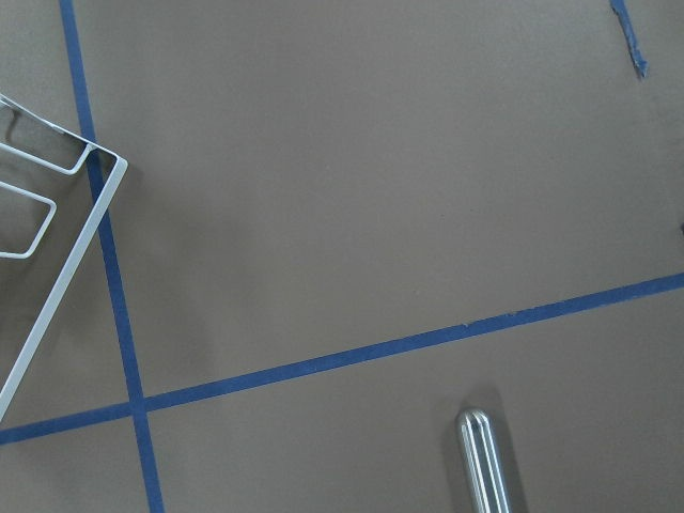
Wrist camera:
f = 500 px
Depth of point column 92, row 185 from the viewer?
A. 24 cm
B. 36 cm
Answer: B
Depth of point column 337, row 351 from the viewer?
A. 35 cm
B. 70 cm
Answer: A
Depth of point column 297, row 43 from the viewer?
A. 94 cm
B. 37 cm
C. 59 cm
Answer: B
Depth of point column 197, row 233 from the viewer?
A. 10 cm
B. 19 cm
C. 36 cm
D. 66 cm
Answer: C
Depth of point column 20, row 46 from the viewer?
A. 20 cm
B. 38 cm
Answer: B
